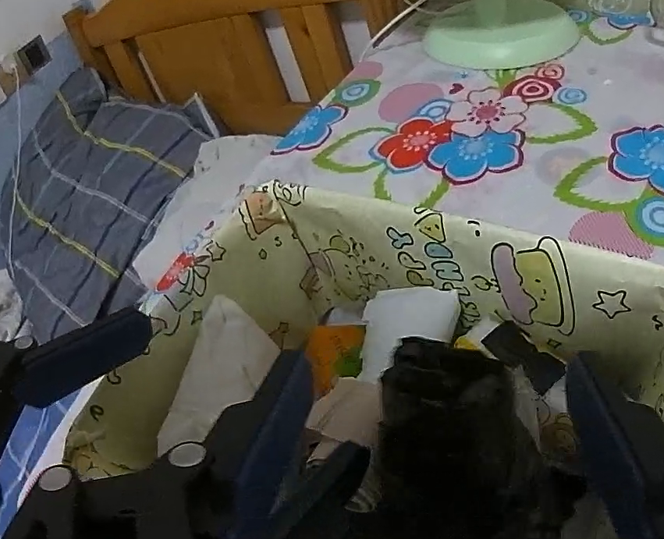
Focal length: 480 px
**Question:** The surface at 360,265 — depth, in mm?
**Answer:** approx. 218 millimetres

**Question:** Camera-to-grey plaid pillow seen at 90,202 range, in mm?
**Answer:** approx. 824 millimetres

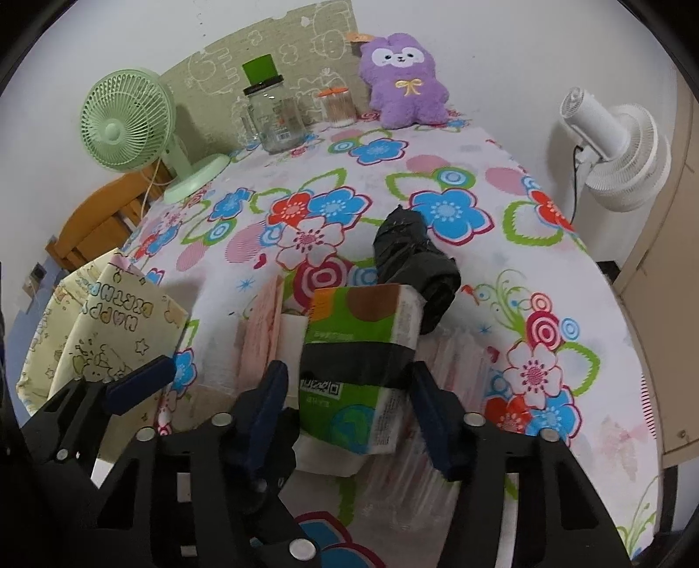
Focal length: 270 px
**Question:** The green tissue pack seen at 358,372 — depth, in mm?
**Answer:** approx. 102 millimetres

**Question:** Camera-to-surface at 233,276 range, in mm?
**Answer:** approx. 236 millimetres

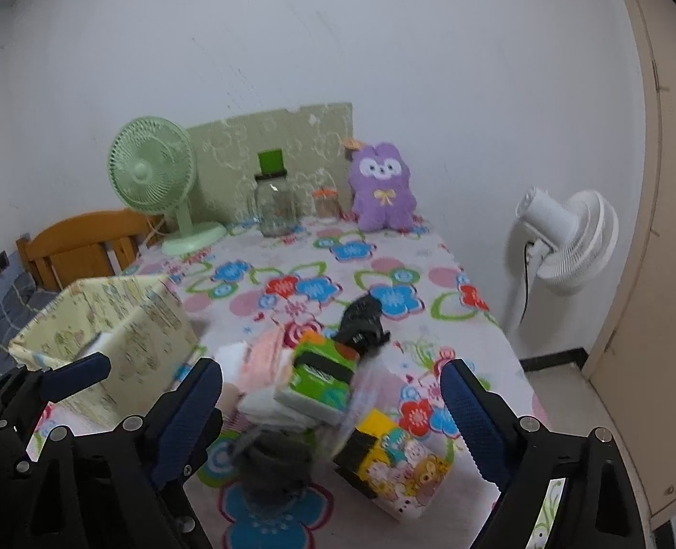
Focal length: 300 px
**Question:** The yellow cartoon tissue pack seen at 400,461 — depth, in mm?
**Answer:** approx. 158 millimetres

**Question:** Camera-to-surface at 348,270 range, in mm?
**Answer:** approx. 459 millimetres

